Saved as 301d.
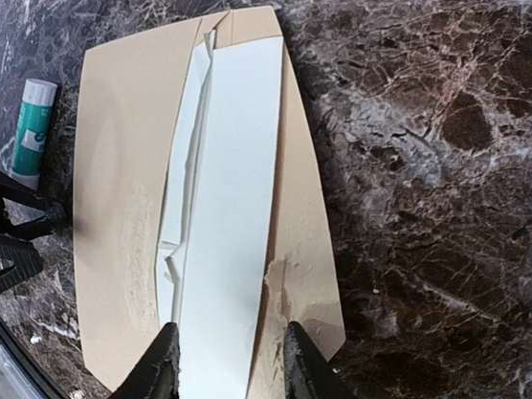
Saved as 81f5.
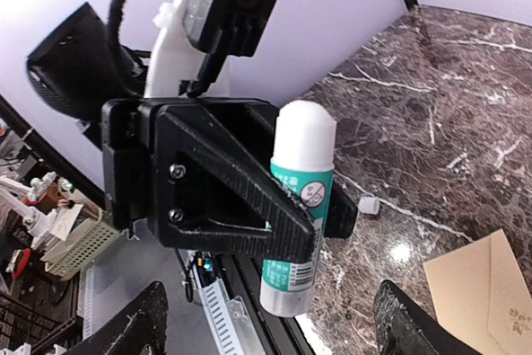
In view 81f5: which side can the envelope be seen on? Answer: right
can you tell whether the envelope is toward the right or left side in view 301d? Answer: left
